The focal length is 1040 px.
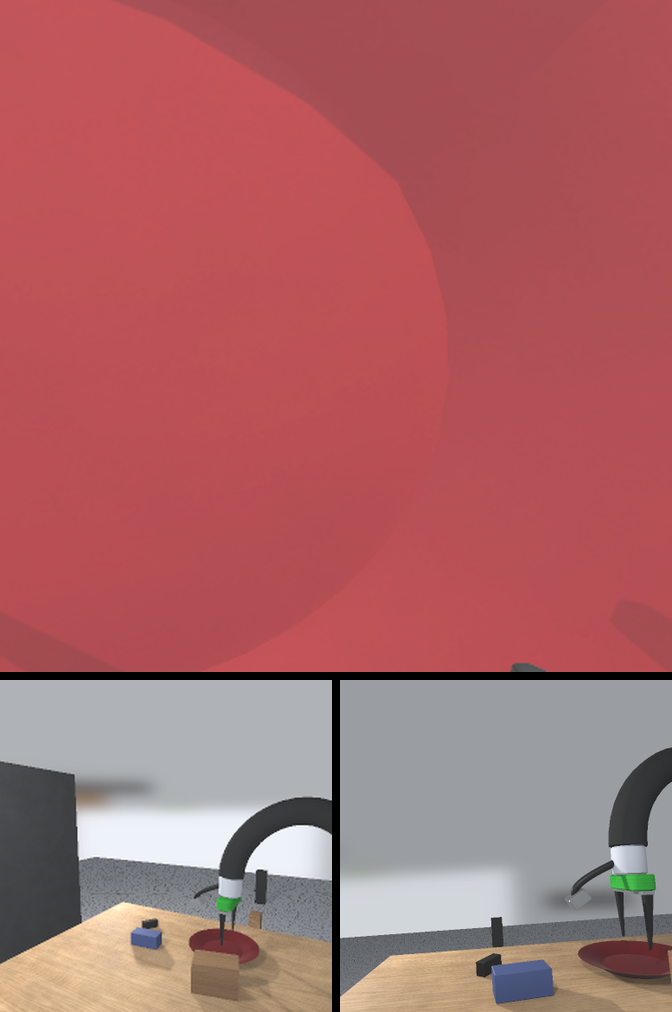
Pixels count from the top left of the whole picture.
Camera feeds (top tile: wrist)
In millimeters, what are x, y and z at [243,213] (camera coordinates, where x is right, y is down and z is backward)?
(-11, -14, -118)

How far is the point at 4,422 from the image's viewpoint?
5.04 inches

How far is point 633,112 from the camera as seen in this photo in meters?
0.109

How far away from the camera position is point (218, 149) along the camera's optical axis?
0.113 metres

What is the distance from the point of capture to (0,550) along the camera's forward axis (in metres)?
0.139

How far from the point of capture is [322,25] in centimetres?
10.6

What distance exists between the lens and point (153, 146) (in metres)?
0.112

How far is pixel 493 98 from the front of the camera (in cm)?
11.0

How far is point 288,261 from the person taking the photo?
122 mm

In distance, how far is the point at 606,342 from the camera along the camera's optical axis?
4.98 inches

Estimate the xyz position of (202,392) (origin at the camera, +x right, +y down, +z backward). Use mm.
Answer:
(-17, 7, -130)
